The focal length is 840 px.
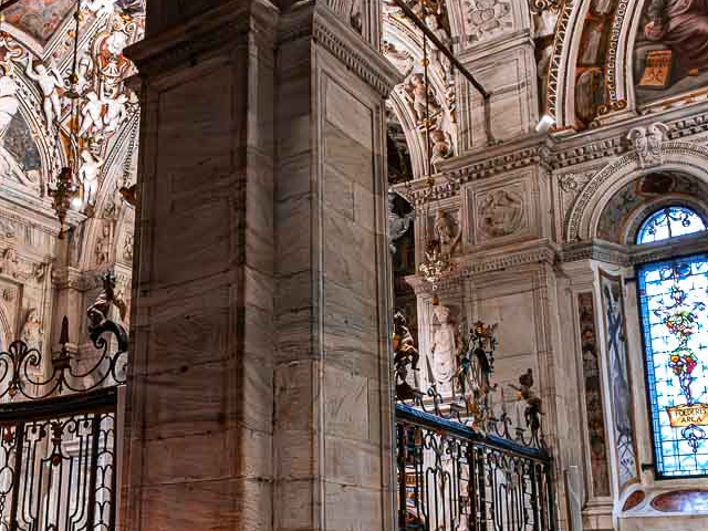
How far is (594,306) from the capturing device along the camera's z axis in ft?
32.7

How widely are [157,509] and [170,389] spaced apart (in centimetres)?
58

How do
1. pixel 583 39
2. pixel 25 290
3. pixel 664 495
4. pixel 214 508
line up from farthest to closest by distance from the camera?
pixel 25 290
pixel 583 39
pixel 664 495
pixel 214 508

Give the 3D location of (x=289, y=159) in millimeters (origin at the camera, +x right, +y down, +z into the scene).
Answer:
(-333, -533, 4314)

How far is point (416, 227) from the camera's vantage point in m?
11.8

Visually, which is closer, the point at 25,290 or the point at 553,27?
the point at 553,27

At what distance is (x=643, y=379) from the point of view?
9944 mm

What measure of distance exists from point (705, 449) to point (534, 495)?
220 centimetres

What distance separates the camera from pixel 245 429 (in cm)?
375

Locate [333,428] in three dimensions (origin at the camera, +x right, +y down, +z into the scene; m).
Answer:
(-0.10, 0.78, 3.93)

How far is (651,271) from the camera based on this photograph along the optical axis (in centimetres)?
1048

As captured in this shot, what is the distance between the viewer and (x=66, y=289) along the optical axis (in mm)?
15708

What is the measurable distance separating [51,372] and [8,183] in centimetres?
366

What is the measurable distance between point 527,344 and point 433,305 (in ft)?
4.95

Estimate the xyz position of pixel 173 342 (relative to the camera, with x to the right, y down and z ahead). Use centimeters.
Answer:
(-91, 39, 414)

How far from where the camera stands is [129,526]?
394cm

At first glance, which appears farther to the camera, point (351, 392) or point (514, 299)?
point (514, 299)

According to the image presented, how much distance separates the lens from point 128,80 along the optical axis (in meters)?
4.77

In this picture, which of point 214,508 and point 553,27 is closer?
point 214,508

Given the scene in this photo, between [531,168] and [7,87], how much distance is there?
9.61 meters

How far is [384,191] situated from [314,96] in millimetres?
694

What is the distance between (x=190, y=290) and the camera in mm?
4162

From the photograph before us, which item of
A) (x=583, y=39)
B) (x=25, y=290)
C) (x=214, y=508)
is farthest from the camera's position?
(x=25, y=290)
